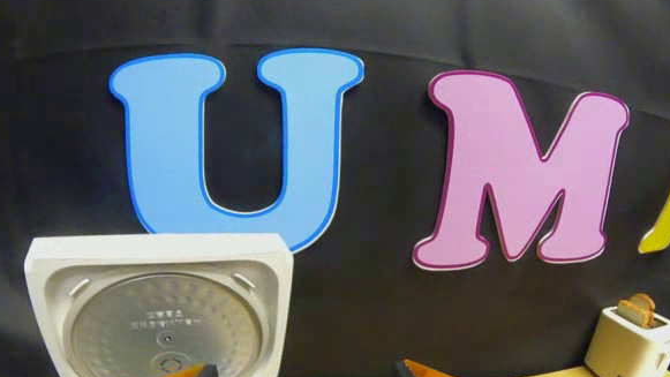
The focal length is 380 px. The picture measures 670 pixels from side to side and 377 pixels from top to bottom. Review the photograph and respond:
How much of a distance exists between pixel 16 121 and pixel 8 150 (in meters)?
0.059

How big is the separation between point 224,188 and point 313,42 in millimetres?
250

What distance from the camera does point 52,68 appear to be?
0.417 m

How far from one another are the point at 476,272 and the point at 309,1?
0.507m

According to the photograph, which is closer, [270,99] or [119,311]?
[119,311]

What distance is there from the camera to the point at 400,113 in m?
0.471

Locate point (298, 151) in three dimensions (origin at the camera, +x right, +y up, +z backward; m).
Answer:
(-0.047, 0.054, -0.470)

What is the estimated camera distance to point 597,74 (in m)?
0.467

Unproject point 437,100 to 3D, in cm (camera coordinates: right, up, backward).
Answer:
(13.7, 13.2, -46.5)

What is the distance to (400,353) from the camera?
0.570 metres

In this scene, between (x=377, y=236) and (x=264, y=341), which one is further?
(x=377, y=236)

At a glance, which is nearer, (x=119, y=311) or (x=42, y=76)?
(x=119, y=311)

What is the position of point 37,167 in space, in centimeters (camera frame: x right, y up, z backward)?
(-46.9, 4.5, -44.6)

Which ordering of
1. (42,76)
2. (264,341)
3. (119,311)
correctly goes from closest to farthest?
(119,311)
(264,341)
(42,76)

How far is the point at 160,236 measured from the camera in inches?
11.51

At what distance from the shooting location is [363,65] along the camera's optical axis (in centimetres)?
45.4

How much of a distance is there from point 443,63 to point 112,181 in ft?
1.636

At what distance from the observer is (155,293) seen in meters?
0.285

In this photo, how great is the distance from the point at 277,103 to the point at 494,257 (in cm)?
40.8

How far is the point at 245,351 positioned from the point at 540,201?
0.472 metres

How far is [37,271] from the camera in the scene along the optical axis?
217mm

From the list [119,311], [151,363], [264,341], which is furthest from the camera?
[264,341]

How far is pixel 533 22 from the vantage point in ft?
1.481
